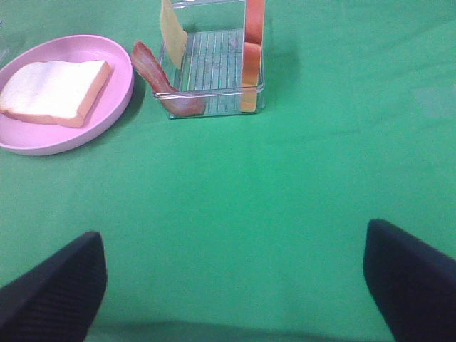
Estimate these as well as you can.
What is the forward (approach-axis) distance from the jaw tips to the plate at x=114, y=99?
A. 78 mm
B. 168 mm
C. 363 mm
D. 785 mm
C
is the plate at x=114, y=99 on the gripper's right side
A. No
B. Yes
A
